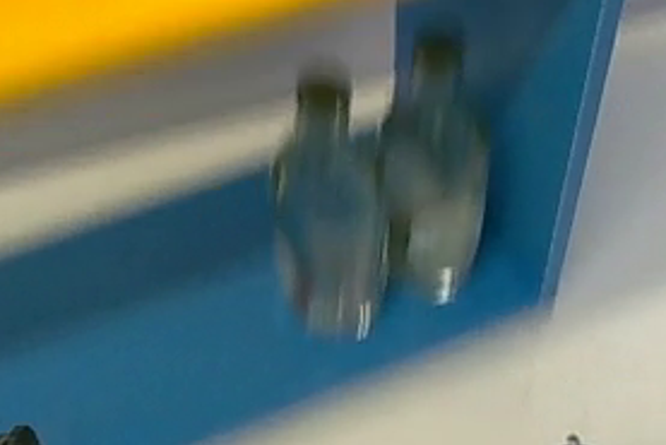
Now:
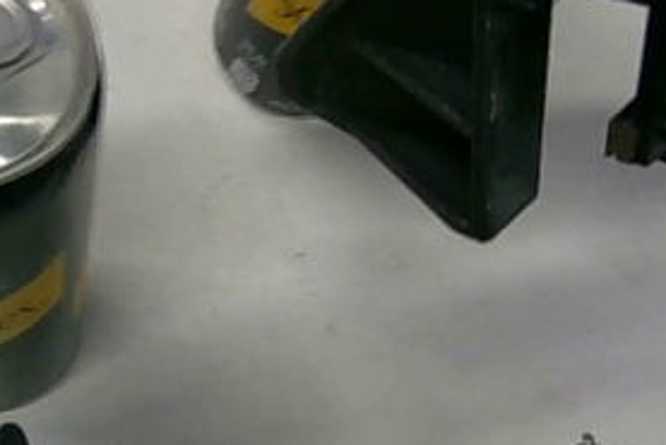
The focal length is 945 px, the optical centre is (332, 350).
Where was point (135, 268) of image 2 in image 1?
out of view
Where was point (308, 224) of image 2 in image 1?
out of view
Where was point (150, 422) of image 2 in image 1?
out of view
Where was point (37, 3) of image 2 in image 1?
out of view
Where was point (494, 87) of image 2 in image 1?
moved
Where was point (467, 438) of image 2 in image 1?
out of view
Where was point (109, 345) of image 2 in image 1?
out of view
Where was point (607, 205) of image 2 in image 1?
out of view
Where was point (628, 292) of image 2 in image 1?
out of view
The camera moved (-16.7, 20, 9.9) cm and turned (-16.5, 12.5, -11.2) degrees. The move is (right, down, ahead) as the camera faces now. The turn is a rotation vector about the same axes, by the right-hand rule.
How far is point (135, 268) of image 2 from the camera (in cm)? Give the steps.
Same point in image 1: out of view, so can't triangulate
Depth by eye ≈ 30.2 cm
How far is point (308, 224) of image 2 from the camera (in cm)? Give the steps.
Same point in image 1: out of view, so can't triangulate
Depth by eye ≈ 32.2 cm
